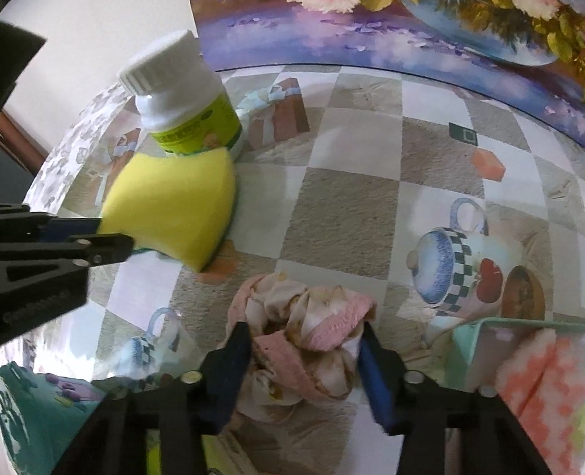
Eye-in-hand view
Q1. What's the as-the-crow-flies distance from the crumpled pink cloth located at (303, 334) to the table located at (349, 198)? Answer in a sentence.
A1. Measured in 3D, the distance from the crumpled pink cloth located at (303, 334) to the table located at (349, 198) is 91 mm.

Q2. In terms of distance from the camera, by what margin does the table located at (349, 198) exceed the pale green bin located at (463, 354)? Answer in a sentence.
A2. Measured from the camera, the table located at (349, 198) sits behind the pale green bin located at (463, 354) by 73 mm.

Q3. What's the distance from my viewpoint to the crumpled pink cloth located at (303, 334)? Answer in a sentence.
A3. From the viewpoint of this photo, the crumpled pink cloth located at (303, 334) is 100 mm away.

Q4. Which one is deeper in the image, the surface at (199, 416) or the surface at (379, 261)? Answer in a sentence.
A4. Of the surface at (379, 261) and the surface at (199, 416), the one sitting further away is the surface at (379, 261).

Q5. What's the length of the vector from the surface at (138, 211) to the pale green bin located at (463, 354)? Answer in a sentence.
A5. The Euclidean distance from the surface at (138, 211) to the pale green bin located at (463, 354) measures 193 mm.

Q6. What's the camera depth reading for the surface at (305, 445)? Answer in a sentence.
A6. The camera sees the surface at (305, 445) at a depth of 102 mm.

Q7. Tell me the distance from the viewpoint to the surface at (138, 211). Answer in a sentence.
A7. Looking through the camera, the surface at (138, 211) is about 144 mm away.

